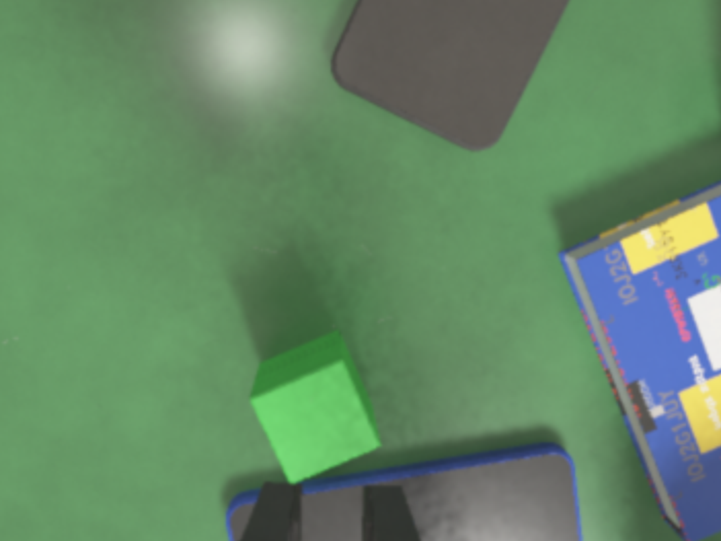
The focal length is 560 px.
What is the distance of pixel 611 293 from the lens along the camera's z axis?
8.92 inches

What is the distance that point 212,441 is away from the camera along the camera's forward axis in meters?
0.246

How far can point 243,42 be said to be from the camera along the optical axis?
21.3cm

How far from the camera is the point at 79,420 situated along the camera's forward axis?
0.785ft

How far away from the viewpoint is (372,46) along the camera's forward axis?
0.210 metres

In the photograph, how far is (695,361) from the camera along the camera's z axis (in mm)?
235

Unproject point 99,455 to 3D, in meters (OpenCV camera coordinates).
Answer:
(-0.114, 0.080, 0.243)

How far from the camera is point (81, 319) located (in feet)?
0.756

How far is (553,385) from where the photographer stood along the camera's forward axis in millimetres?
252
